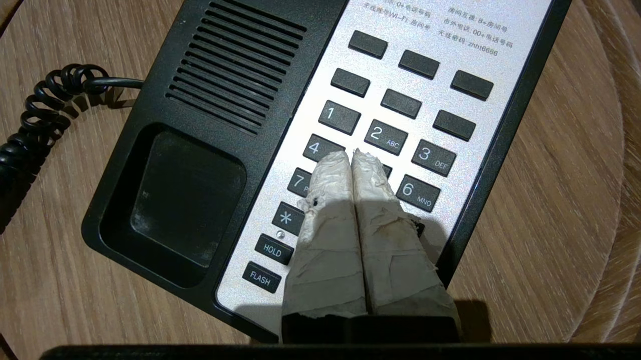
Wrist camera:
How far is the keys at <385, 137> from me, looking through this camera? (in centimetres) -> 12.5
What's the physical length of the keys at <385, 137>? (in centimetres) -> 1.4
